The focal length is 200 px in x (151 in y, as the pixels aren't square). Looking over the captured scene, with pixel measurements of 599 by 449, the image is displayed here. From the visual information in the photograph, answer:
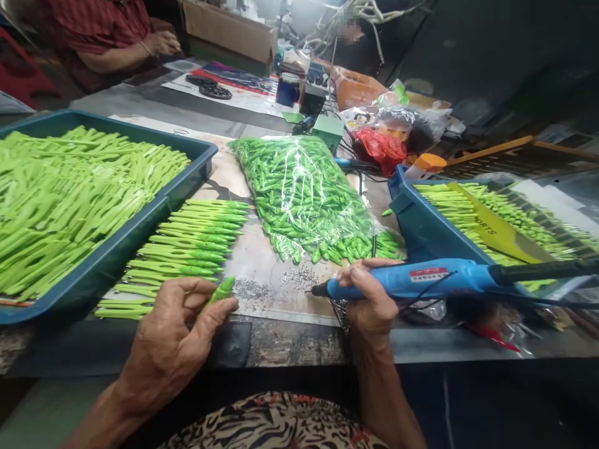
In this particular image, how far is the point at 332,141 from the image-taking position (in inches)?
23.44

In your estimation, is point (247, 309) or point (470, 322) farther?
point (470, 322)

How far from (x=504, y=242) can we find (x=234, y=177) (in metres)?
0.566

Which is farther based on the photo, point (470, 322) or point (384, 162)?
point (384, 162)

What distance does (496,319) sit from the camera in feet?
1.075

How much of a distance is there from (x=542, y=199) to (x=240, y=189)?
75.9 cm

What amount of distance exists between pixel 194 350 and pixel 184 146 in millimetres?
486

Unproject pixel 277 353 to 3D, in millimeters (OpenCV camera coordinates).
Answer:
(-28, 223, 255)

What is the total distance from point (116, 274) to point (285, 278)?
0.757 ft

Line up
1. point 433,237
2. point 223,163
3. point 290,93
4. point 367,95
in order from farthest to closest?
point 367,95 > point 290,93 > point 223,163 > point 433,237

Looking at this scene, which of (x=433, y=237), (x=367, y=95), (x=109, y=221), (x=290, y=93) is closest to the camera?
(x=109, y=221)

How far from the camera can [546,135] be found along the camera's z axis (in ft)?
9.795

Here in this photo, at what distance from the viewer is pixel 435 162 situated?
1.641ft

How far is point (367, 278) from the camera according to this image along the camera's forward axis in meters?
0.190

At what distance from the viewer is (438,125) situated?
715mm

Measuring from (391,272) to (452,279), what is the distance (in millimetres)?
53

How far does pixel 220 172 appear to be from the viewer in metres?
0.480

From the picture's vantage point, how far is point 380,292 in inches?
7.11

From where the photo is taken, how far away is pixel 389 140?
70.7 centimetres

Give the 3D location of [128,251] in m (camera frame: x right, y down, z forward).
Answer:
(-0.230, 0.048, 0.270)

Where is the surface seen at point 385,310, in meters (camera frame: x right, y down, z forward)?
(0.078, 0.104, 0.175)

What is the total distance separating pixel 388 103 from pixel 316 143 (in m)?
0.561

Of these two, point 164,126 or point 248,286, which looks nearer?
point 248,286
